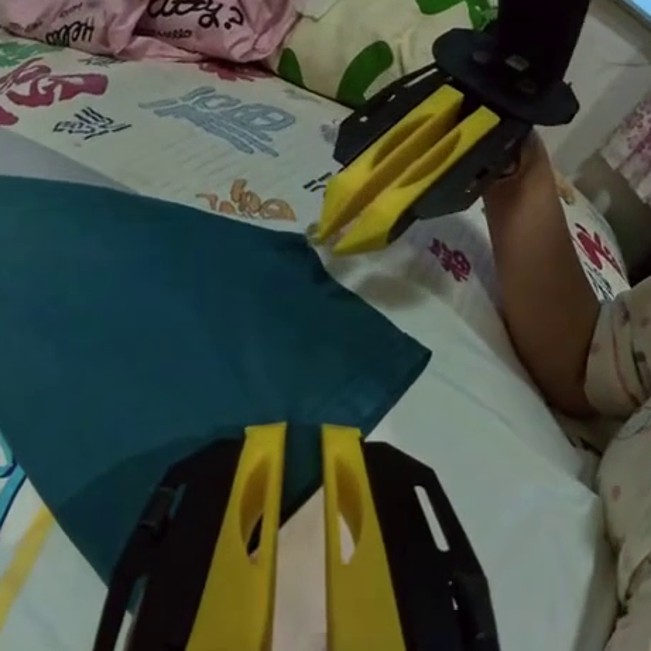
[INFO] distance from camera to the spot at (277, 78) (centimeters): 57
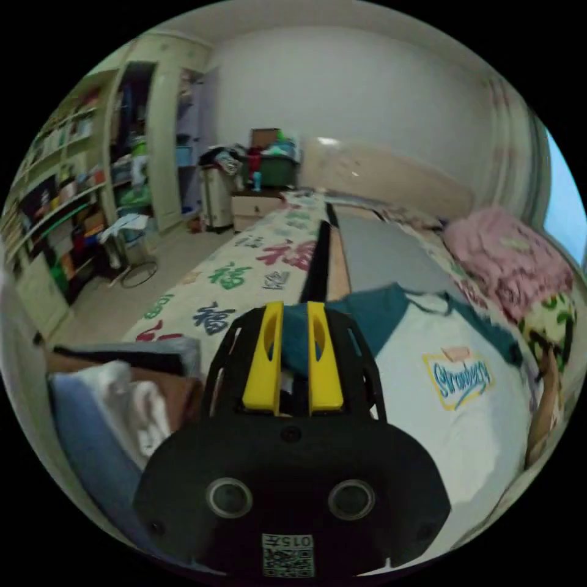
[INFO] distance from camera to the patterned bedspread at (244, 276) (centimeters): 41
